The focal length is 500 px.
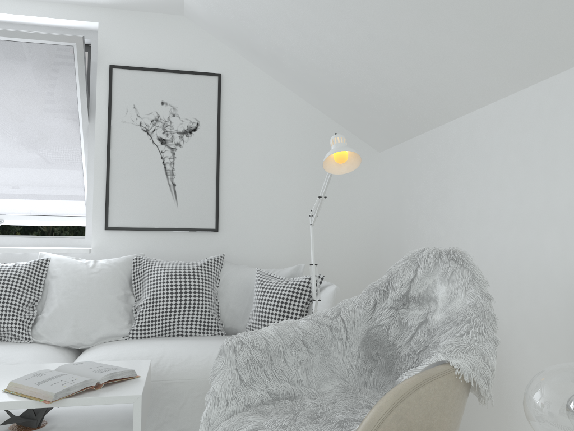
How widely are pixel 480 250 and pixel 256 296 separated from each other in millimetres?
1139

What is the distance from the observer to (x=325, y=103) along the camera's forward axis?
3345 millimetres

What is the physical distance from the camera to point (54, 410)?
5.76 feet

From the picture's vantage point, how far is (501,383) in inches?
85.6

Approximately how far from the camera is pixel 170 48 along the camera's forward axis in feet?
10.9

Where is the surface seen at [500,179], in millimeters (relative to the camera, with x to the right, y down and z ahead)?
(948, -158, 2210)

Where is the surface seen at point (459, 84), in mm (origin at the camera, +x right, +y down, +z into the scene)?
(795, -604, 2292)

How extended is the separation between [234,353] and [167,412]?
2.68ft

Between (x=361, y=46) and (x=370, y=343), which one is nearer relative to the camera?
(x=370, y=343)

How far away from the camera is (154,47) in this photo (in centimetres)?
330

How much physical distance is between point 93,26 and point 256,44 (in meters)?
1.11

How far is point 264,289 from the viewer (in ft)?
8.56

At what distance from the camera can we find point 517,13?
1.73 m

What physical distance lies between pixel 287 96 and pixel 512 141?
5.66ft

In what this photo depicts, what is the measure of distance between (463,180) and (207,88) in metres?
1.79

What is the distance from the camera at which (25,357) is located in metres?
2.24

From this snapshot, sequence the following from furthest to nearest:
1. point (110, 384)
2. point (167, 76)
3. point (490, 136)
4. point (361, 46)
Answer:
1. point (167, 76)
2. point (361, 46)
3. point (490, 136)
4. point (110, 384)

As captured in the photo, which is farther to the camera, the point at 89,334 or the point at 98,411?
the point at 89,334

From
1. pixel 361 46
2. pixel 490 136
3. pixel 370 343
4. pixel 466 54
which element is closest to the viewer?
pixel 370 343

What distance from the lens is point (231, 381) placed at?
1522 mm

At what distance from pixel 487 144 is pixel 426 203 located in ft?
2.11

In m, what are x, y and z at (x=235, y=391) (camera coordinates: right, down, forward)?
(-0.16, 0.54, 1.52)

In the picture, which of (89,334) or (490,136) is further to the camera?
(89,334)
